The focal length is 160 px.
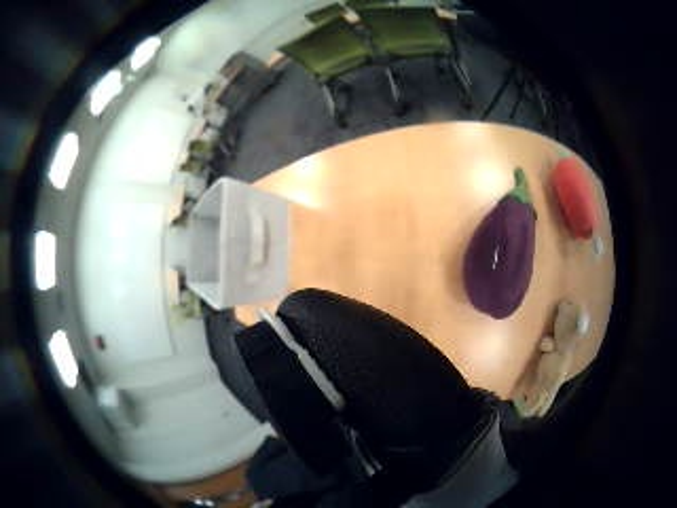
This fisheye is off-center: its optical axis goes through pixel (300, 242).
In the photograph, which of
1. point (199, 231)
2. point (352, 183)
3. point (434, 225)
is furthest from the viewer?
point (199, 231)

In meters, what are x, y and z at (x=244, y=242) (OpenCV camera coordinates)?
(-0.096, -0.001, 0.272)

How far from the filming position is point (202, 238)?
1.579 ft

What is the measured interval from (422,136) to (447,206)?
11.8 centimetres

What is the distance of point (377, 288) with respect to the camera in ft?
0.78

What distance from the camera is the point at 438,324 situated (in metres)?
0.18

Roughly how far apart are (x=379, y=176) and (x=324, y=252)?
164 millimetres

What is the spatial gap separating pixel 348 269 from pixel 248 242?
0.18m

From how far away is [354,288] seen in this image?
0.870 feet

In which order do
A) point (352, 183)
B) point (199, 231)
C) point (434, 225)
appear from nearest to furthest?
point (434, 225), point (352, 183), point (199, 231)

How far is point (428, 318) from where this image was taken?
186 mm

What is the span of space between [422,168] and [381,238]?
125 millimetres

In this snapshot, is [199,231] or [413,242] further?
[199,231]

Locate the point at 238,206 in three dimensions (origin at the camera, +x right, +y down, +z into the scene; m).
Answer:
(-0.107, -0.063, 0.265)

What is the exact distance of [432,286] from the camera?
0.19 meters

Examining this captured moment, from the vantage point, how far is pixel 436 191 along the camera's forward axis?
0.18 metres

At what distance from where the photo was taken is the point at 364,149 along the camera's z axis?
250 millimetres

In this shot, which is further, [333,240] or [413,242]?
[333,240]

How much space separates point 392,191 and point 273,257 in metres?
0.24

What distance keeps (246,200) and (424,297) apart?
1.060 ft

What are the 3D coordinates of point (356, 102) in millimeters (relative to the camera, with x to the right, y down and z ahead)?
(466, -1178, 1055)

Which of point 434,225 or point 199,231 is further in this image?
point 199,231

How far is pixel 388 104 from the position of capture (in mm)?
892
